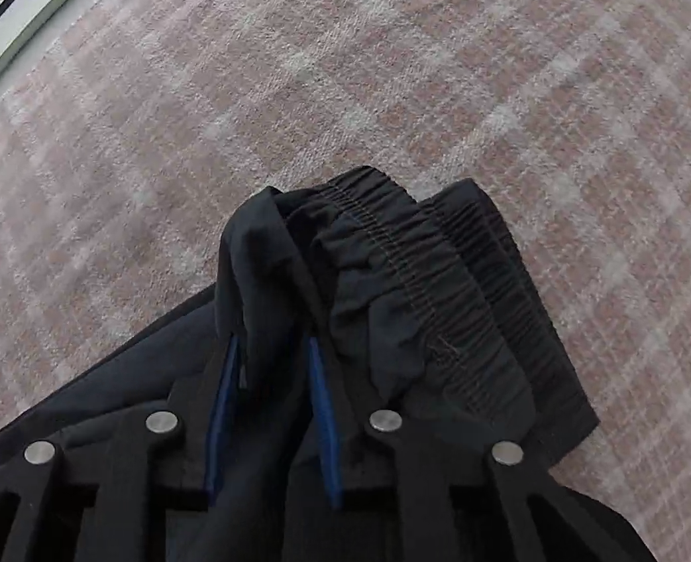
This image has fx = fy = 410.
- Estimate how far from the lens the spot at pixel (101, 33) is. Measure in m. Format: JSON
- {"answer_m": 0.173}
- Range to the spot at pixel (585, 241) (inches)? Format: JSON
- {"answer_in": 5.5}
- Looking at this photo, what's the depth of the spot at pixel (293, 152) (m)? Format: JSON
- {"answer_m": 0.156}
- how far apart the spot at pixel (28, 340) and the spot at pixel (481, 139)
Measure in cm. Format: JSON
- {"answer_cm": 24.4}
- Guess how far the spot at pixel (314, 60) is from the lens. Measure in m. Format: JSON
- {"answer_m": 0.156}
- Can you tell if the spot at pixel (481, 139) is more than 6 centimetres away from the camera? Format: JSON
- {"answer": true}
